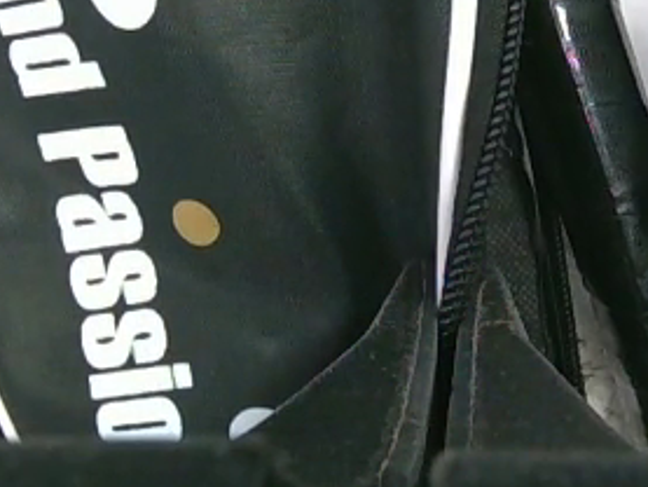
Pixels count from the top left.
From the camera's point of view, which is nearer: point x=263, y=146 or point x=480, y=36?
point x=480, y=36

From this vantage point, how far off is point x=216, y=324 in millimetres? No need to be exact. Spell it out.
one hundred seventy-five millimetres

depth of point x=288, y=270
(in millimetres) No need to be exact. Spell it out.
one hundred seventy millimetres

